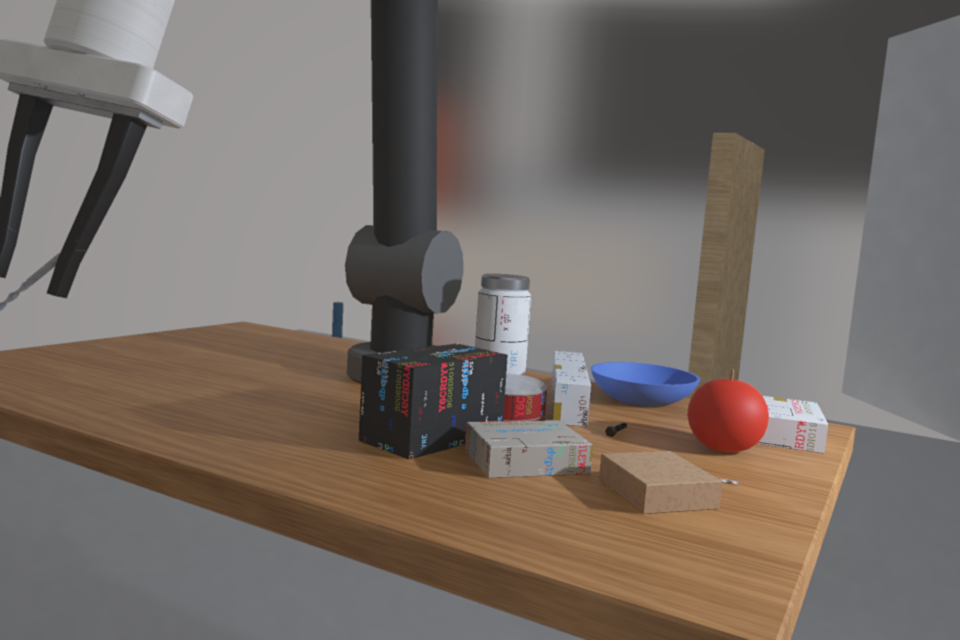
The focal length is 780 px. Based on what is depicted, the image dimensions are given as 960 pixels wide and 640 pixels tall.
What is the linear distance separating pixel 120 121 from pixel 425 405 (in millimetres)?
309

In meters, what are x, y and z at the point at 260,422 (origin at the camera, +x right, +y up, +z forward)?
(-0.203, -0.095, 0.722)

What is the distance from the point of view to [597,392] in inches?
36.93

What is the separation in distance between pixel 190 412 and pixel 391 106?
38.3 cm

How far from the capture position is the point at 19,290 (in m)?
0.516

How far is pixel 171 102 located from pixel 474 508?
0.338m

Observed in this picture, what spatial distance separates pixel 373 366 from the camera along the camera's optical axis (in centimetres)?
66.5

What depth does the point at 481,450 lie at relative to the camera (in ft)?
2.071

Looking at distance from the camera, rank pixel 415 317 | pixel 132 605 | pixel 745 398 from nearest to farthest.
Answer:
pixel 745 398
pixel 415 317
pixel 132 605

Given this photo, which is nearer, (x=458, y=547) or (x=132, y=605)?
(x=458, y=547)

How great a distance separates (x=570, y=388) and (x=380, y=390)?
209 millimetres

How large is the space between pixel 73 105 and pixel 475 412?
392 millimetres

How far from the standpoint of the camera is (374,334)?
91.7cm

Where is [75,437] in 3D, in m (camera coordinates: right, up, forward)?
(-0.342, -0.099, 0.661)

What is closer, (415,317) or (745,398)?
(745,398)

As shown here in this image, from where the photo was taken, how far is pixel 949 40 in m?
4.786

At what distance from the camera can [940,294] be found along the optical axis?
15.620ft

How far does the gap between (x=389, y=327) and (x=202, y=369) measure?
229 mm

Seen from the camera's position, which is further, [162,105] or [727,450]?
[727,450]

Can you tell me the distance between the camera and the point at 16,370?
858 mm

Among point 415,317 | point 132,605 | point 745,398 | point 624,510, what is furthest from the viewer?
point 132,605

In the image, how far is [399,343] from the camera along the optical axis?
902mm

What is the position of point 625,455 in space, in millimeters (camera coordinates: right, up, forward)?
(116, -108, 620)
